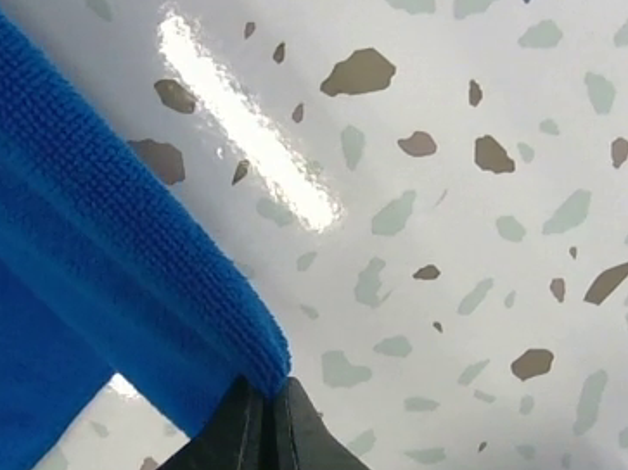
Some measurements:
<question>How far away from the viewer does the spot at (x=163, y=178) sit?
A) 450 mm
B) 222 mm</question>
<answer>B</answer>
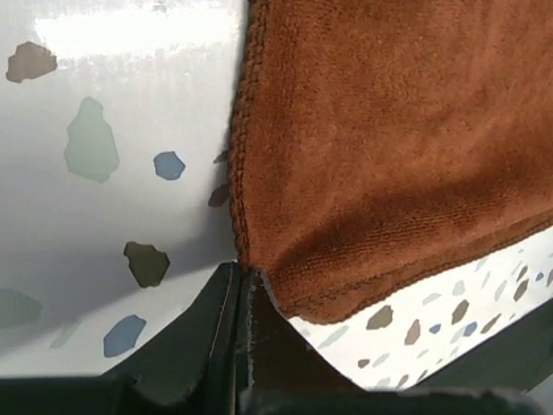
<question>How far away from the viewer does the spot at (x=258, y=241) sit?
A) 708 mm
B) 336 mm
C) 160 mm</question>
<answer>C</answer>
